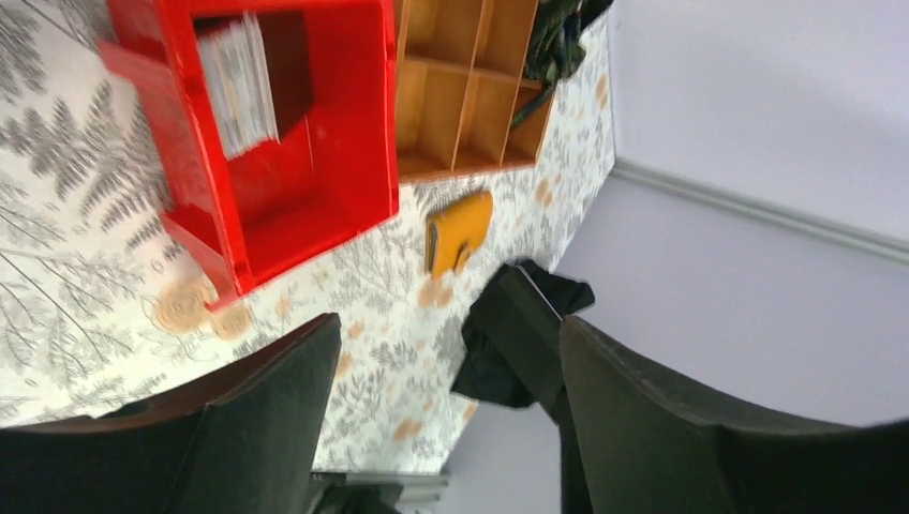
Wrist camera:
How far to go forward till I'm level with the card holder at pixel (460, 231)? 27.8 centimetres
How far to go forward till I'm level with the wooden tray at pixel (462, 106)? 26.0 centimetres
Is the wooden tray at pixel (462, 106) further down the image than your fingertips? no
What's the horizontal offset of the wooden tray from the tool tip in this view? 0.7 centimetres to the right
